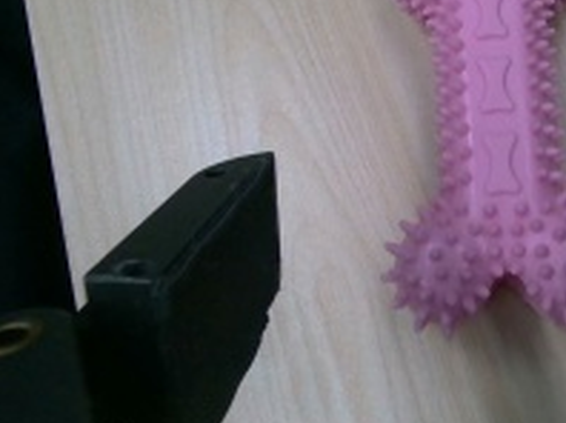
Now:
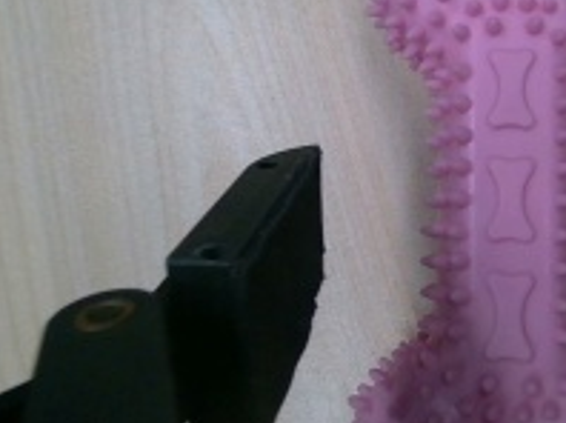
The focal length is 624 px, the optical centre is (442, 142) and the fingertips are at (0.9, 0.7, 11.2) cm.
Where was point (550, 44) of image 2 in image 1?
out of view
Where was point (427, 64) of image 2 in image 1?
[428, 7]
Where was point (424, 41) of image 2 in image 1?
out of view
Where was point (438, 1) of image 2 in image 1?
out of view
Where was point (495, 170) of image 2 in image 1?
[482, 65]
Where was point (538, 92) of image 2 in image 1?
[509, 13]
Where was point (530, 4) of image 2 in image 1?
out of view
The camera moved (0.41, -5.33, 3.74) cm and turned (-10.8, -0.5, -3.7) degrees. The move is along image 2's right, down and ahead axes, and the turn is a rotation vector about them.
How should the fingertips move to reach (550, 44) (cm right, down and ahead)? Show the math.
Match in image 1: out of view, so can't triangulate
Estimated depth ≈ 12.0 cm
Right of the camera = (x − centre x) × depth ÷ focal length = (550 − 442) × 12.0 ÷ 624 = 2.1 cm
Down from the camera = (y − centre y) × depth ÷ focal length = (44 − 142) × 12.0 ÷ 624 = -1.9 cm
From the fingertips = (right, down, depth) − fingertips = (2.1, -1.9, 12.0) − (0.9, 0.7, 11.2) = (1.2, -2.6, 0.8) cm
Between the fingers? no
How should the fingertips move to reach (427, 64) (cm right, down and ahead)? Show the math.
Match in image 1: (428, 7)
Lens distortion: small
With the camera's turn undone = (428, 7) rotated by (10.8, 0.5, 3.7) degrees = (446, -123)
Shift in y = -123 − 64 = -187 px
Pixels from centre = -123 − 142 = -265 px
Depth = (focal length × move down − pixels from centre × move ahead) ÷ shift = (624 × (-5.33) − (-265) × 3.74) ÷ (-187) = (-3325.92 − (-991.1)) ÷ (-187) = -2334.82 ÷ (-187) = 12.5 cm
Right of the camera = (x − centre x) × depth ÷ focal length = (427 − 442) × 12.5 ÷ 624 = -0.3 cm
Down from the camera = (y − centre y) × depth ÷ focal length = (64 − 142) × 12.5 ÷ 624 = -1.6 cm
From the fingertips = (right, down, depth) − fingertips = (-0.3, -1.6, 12.5) − (0.9, 0.7, 11.2) = (-1.2, -2.3, 1.3) cm
Between the fingers? no
